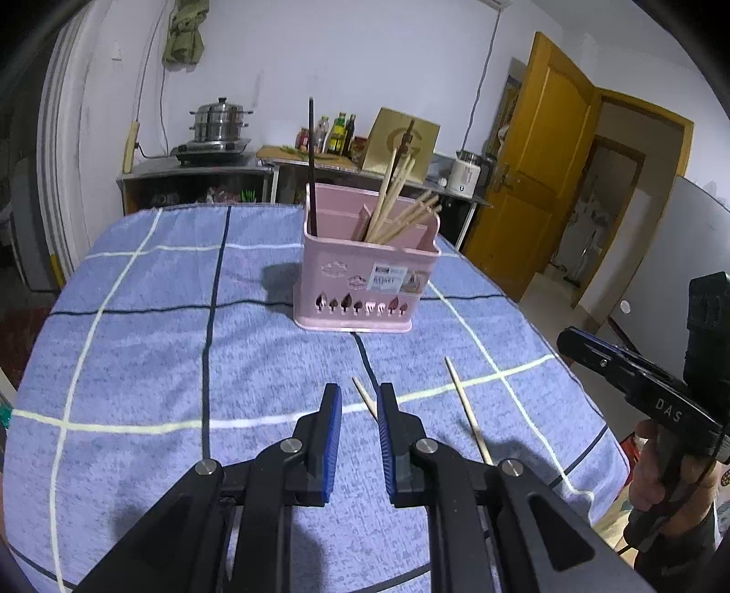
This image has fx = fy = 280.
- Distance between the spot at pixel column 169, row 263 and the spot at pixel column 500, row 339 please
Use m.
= 0.504
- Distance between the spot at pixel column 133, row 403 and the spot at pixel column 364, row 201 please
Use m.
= 0.333
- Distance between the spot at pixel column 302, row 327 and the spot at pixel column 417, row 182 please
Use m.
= 1.154
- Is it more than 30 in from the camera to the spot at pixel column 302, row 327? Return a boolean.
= false
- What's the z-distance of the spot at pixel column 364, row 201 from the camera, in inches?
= 12.8
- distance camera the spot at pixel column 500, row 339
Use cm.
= 38.0
